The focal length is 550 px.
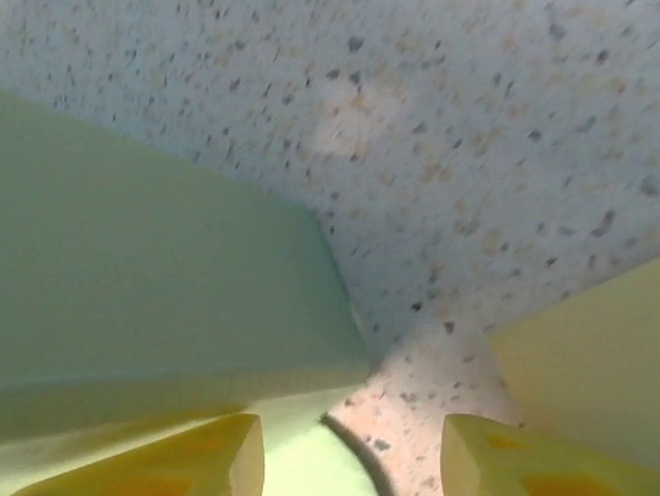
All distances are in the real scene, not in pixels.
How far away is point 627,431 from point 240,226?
8.0 cm

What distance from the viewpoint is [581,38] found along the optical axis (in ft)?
0.355

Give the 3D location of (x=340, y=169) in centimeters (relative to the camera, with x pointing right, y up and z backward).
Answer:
(0.3, 1.9, -13.4)

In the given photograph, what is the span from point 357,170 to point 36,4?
0.160m

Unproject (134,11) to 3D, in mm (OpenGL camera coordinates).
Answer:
(-65, 78, -179)

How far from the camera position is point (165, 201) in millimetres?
92

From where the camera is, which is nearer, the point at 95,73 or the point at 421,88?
the point at 421,88

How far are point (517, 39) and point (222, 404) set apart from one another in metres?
0.094

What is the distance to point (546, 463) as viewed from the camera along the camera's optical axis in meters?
0.071

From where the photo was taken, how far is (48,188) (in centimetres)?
7.2

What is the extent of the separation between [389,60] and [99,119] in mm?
105

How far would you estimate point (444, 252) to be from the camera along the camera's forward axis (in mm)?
119

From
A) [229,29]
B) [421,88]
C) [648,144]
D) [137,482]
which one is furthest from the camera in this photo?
[229,29]

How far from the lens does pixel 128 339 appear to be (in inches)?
2.78

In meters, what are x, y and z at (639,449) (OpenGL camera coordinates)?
(0.055, -0.035, -0.094)

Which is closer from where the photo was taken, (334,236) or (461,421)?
(461,421)

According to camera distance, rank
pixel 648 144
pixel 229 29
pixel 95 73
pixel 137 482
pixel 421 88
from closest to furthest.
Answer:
pixel 137 482 < pixel 648 144 < pixel 421 88 < pixel 229 29 < pixel 95 73

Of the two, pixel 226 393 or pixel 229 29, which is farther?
pixel 229 29

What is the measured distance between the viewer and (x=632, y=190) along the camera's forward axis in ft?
0.333

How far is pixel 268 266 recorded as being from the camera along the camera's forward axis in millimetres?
107

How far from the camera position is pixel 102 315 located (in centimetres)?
6.9

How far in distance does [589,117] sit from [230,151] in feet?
0.301

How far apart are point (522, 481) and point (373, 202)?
74 mm
